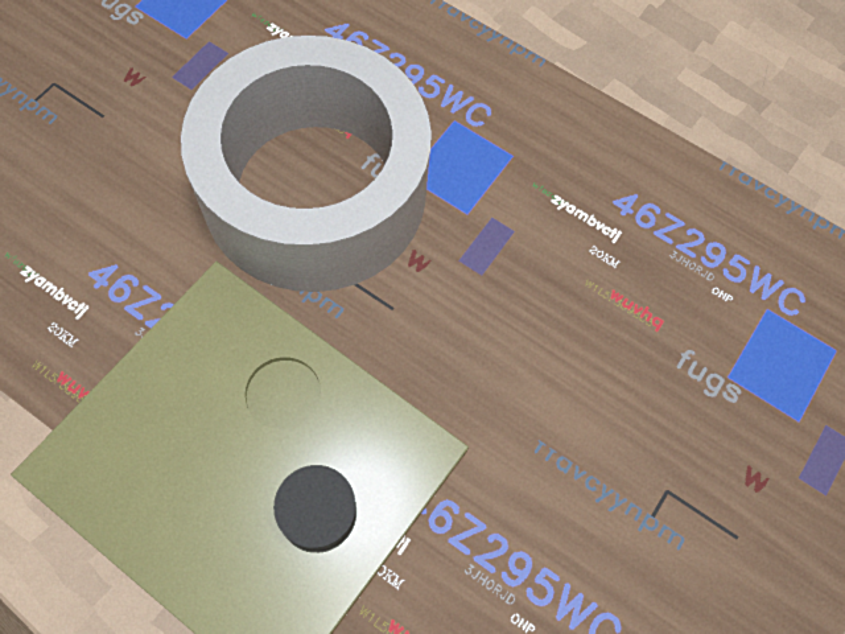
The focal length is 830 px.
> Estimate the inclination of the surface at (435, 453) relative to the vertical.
Approximately 90°
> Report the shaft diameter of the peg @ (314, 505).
Approximately 3.2 centimetres
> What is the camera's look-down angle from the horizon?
Approximately 67°
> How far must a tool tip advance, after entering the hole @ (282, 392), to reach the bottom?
Approximately 0.4 centimetres
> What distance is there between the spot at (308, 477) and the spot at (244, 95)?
Approximately 17.6 centimetres
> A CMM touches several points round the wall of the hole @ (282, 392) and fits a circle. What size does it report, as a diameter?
Approximately 3.3 centimetres
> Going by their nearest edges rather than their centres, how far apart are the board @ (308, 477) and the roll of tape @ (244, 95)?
Approximately 0.6 centimetres
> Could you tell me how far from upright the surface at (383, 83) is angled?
Approximately 90°
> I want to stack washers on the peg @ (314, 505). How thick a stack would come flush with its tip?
Approximately 1.7 centimetres
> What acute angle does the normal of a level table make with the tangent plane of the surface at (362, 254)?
Approximately 0°
